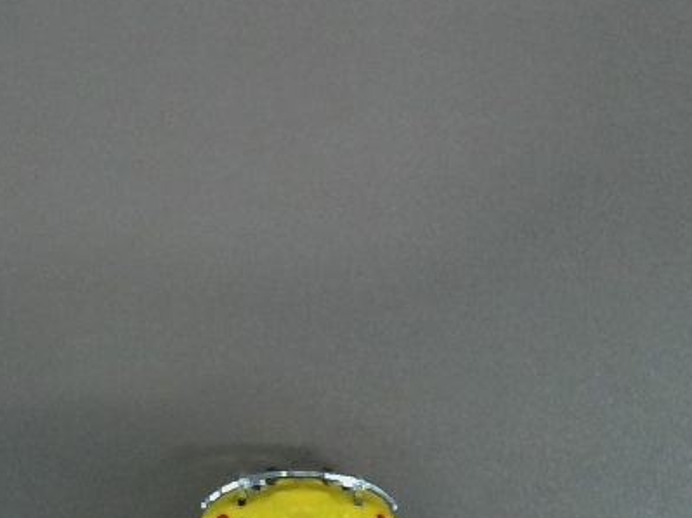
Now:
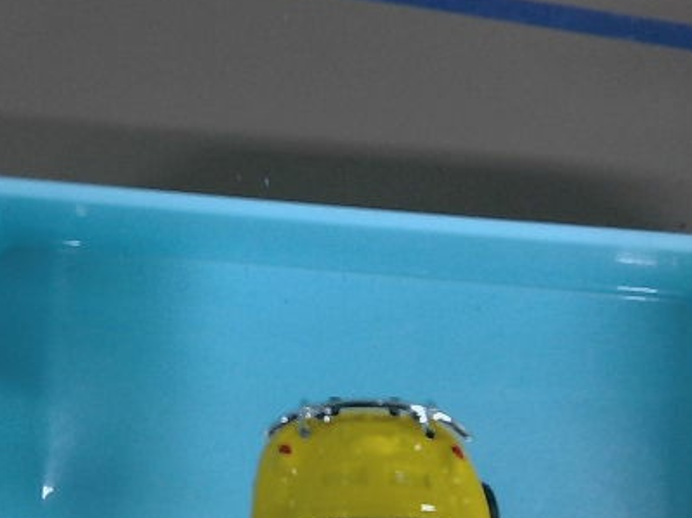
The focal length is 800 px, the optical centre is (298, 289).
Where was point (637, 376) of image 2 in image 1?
out of view
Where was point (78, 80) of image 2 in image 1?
out of view
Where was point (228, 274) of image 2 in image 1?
out of view
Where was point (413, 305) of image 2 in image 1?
out of view
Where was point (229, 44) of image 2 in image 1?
out of view
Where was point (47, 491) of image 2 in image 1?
out of view
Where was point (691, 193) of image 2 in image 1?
out of view
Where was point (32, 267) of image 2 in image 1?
out of view
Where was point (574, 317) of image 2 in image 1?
out of view
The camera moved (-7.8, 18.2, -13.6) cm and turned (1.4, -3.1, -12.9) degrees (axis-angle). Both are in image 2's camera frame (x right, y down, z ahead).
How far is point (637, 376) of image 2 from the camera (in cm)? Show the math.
Match in image 1: out of view, so can't triangulate
Depth ≈ 30.8 cm
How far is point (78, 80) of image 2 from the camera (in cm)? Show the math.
Match in image 1: out of view, so can't triangulate
Depth ≈ 31.6 cm
